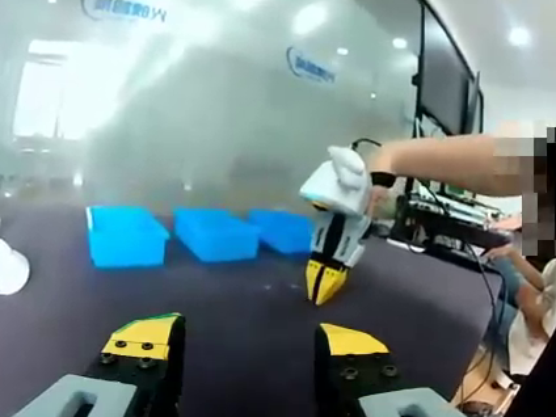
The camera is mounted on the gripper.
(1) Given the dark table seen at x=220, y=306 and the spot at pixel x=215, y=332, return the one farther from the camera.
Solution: The dark table seen at x=220, y=306.
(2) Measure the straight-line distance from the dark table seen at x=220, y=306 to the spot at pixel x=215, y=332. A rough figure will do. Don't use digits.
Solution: Six centimetres.
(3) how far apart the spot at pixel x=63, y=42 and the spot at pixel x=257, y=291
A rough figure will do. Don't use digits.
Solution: Sixty-nine centimetres.
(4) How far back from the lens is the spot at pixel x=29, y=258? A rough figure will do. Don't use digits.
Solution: Twenty-eight centimetres.
